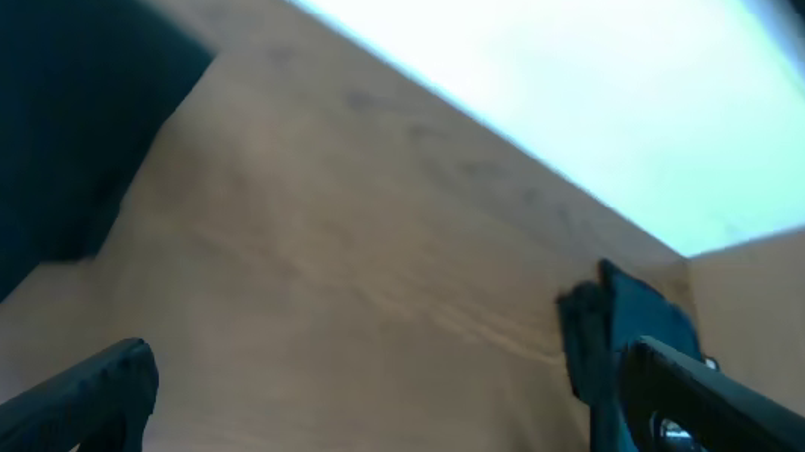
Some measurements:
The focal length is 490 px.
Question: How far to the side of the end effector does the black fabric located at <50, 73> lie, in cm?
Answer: 23.1 cm left.

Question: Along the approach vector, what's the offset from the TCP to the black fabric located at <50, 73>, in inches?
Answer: 10.3 in.

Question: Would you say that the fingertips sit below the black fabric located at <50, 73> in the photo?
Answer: Yes.

